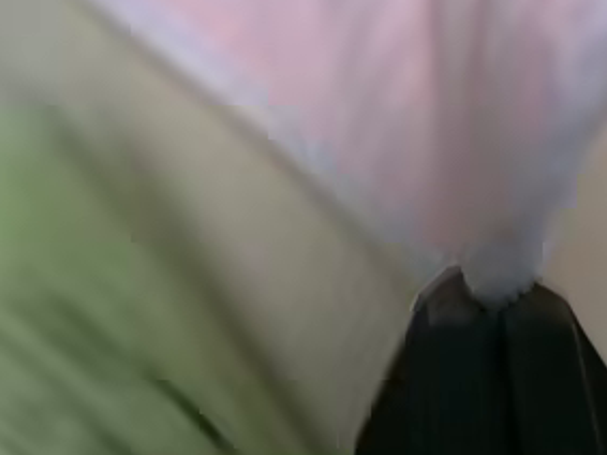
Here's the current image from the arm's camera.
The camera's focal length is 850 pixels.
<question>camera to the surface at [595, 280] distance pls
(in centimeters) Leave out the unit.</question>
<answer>15.9</answer>
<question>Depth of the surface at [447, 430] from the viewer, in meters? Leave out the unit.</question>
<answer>0.084</answer>
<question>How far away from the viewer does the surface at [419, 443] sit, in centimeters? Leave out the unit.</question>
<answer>8.3</answer>
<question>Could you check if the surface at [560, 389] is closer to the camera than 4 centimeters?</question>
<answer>nope</answer>
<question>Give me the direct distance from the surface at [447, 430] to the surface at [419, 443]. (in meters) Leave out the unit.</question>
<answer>0.003</answer>
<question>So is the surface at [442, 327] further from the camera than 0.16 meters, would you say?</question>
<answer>nope</answer>
